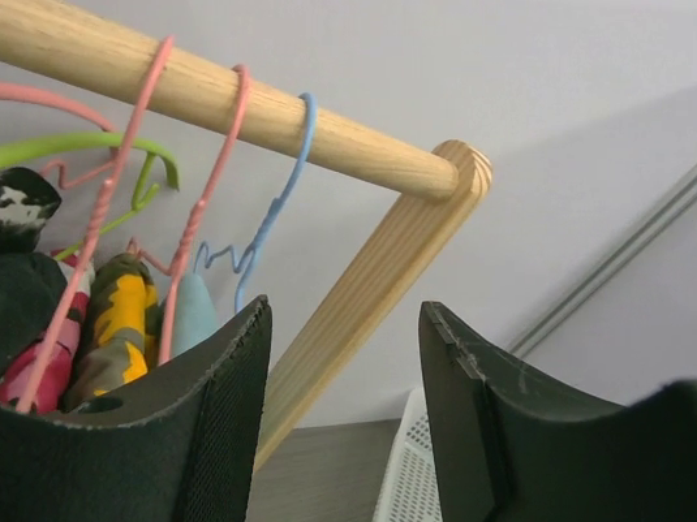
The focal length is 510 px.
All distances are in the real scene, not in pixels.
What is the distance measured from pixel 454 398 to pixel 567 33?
493 mm

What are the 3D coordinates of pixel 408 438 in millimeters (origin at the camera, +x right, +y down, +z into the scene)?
(113, 333, 966)

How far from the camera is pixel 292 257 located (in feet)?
1.840

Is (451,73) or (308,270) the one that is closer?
(451,73)

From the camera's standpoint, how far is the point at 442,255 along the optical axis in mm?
671

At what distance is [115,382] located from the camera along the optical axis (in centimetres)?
33.5

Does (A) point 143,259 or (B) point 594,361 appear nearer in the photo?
(A) point 143,259

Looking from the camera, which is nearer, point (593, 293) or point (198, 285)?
point (198, 285)

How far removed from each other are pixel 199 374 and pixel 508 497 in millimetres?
54

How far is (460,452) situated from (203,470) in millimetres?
46

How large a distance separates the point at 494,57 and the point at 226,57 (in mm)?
251

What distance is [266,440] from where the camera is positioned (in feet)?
1.414

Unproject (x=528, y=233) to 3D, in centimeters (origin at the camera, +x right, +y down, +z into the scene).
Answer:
(25.2, -3.9, 71.0)

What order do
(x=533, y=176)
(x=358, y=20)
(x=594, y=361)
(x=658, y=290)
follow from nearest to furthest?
(x=358, y=20), (x=533, y=176), (x=658, y=290), (x=594, y=361)

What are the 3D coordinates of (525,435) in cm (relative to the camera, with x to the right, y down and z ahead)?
(2.1, 2.1, 6.2)

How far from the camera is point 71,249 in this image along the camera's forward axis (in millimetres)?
409

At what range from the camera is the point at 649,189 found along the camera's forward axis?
746 mm

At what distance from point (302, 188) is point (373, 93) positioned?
11.4cm

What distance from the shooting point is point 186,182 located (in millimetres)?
443

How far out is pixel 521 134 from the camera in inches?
22.06

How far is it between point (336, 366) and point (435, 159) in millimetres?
172

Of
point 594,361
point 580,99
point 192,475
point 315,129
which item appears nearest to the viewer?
point 192,475

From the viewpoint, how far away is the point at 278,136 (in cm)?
23.7
